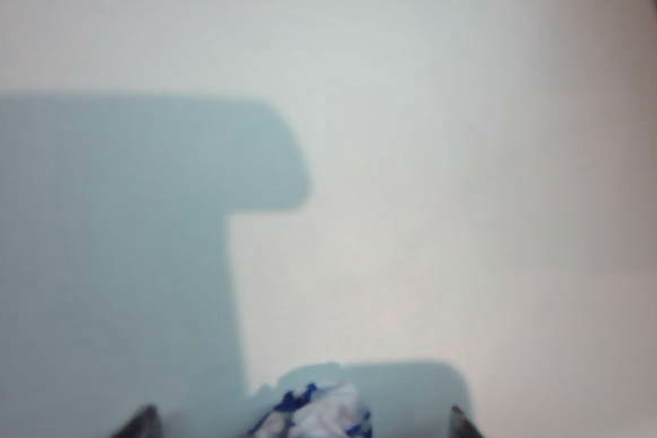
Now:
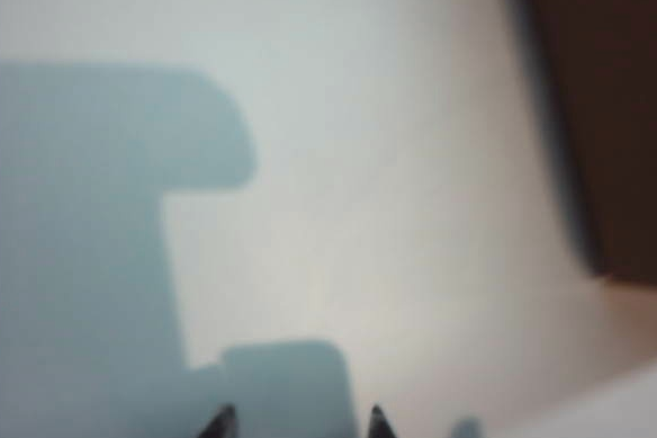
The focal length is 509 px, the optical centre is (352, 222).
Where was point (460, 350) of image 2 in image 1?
[609, 328]
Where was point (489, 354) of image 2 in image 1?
[639, 335]
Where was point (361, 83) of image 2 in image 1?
[521, 51]
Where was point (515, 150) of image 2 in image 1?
out of view
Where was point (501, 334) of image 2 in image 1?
[652, 316]
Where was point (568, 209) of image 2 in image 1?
out of view
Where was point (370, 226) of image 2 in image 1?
[522, 193]
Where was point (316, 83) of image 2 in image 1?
[477, 49]
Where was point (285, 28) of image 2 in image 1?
out of view
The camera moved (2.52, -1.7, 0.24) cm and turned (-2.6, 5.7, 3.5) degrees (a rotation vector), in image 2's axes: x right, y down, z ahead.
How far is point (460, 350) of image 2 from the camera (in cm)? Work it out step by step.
Same point in image 1: (609, 328)
Lens distortion: small
With the camera's turn undone = (609, 328) rotated by (2.6, -5.7, -3.5) degrees = (552, 287)
Parallax in x = 552 − 460 = 92 px
Pixels from centre = 552 − 352 = 200 px
Depth = (focal length × move right − pixels from centre × move ahead) ÷ parallax = (509 × 2.52 − 200 × 0.24) ÷ 92 = (1282.68 − 48) ÷ 92 = 1234.68 ÷ 92 = 13.4 cm
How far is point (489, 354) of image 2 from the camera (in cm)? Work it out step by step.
Same point in image 1: (639, 335)
Lens distortion: small
With the camera's turn undone = (639, 335) rotated by (2.6, -5.7, -3.5) degrees = (579, 291)
Parallax in x = 579 − 489 = 90 px
Pixels from centre = 579 − 352 = 227 px
Depth = (focal length × move right − pixels from centre × move ahead) ÷ parallax = (509 × 2.52 − 227 × 0.24) ÷ 90 = (1282.68 − 54.48) ÷ 90 = 1228.2 ÷ 90 = 13.6 cm
